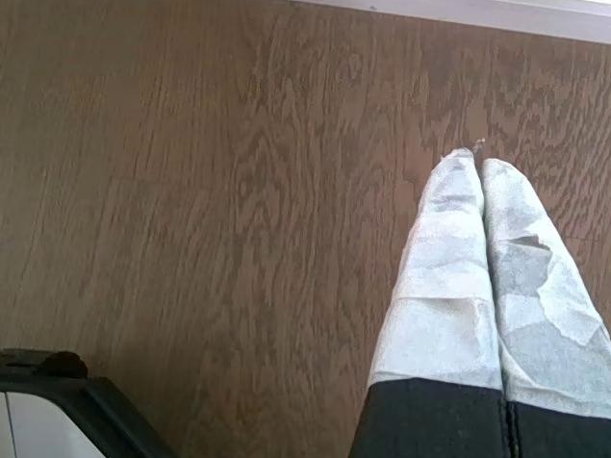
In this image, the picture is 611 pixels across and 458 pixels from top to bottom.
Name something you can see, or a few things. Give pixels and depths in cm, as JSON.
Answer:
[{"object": "floor", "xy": [89, 168], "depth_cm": 70.4}]

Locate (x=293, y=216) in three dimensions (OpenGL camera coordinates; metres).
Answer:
(-0.009, 0.014, -0.665)

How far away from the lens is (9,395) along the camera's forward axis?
41.4 centimetres

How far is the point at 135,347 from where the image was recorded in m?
0.671

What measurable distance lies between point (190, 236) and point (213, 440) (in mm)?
206

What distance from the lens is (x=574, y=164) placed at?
0.627 metres

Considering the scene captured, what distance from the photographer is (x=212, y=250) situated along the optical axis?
2.206 feet

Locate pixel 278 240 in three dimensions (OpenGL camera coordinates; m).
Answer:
(-0.025, -0.011, -0.664)

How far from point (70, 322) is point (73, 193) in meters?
0.134

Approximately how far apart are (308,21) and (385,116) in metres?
0.139

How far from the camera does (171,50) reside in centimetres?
71.0

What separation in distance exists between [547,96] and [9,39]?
1.950ft

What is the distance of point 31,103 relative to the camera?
2.375ft

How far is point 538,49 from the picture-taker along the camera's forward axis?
2.123ft

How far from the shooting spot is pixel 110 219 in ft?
2.273
